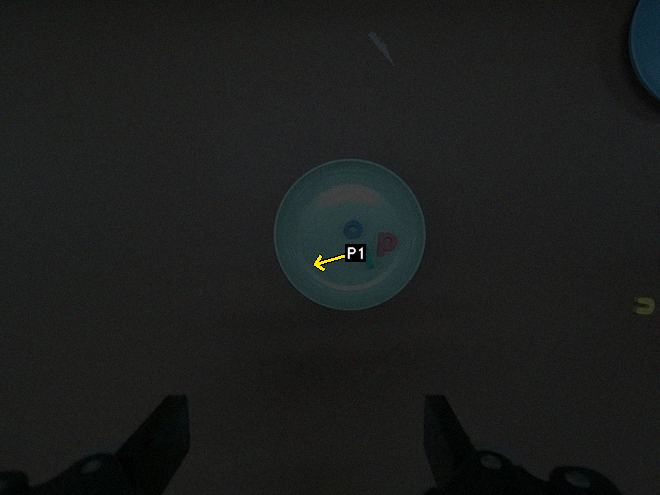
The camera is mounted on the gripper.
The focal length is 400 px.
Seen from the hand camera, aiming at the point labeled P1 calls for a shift up.
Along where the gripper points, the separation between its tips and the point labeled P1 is 38 cm.
